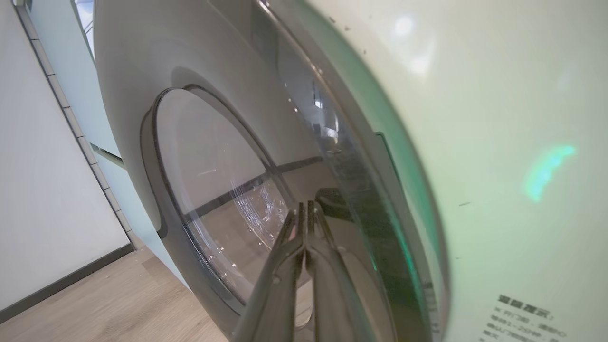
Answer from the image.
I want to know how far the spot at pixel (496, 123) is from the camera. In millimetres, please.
Around 82 millimetres.
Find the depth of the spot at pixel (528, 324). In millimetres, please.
103 millimetres, roughly.
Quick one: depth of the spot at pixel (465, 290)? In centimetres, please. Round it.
Looks like 12 centimetres.
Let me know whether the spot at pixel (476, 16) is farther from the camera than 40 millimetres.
yes
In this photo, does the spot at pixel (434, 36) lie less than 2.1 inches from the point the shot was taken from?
no
